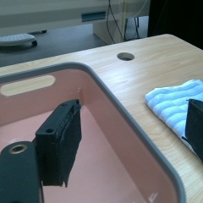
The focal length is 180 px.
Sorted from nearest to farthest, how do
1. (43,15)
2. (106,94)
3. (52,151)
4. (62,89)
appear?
(52,151), (106,94), (62,89), (43,15)

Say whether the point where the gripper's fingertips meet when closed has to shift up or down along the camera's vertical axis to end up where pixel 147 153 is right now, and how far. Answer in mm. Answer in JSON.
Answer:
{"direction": "down", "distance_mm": 48}

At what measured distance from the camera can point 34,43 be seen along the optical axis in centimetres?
184.2

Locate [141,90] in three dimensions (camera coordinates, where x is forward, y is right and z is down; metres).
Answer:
(0.400, 0.089, -0.025)

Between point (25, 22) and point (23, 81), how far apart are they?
1.06m

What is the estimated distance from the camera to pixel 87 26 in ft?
7.39

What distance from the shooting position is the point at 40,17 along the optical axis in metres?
1.31

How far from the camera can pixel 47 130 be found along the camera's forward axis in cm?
7.3

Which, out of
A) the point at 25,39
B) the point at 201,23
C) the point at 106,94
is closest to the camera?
the point at 106,94

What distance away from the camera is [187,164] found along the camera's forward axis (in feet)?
0.87

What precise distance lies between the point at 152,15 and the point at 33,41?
1126mm

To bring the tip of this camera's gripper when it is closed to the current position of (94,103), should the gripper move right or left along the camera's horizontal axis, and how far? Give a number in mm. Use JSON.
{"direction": "left", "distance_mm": 29}

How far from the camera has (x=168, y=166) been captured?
0.550 ft

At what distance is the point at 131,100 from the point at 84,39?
1.75 metres

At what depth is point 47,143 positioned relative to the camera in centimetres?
7.0

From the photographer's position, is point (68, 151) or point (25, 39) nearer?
point (68, 151)

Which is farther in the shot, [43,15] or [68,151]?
[43,15]

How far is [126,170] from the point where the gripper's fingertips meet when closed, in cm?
16.7

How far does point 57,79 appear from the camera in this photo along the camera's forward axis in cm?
31.6

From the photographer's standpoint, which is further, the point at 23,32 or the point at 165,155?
the point at 23,32

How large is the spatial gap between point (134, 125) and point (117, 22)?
1556 millimetres

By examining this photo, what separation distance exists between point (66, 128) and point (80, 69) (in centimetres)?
24.2

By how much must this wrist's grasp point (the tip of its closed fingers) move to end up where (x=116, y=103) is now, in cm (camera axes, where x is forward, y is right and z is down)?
(12.6, 0.2, -0.5)

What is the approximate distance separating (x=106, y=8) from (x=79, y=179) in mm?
1495

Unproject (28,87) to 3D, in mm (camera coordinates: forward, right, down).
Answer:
(402, -155, -30)

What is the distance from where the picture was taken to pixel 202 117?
0.08 m

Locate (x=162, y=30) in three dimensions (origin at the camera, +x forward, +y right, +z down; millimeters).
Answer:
(1411, 484, -556)
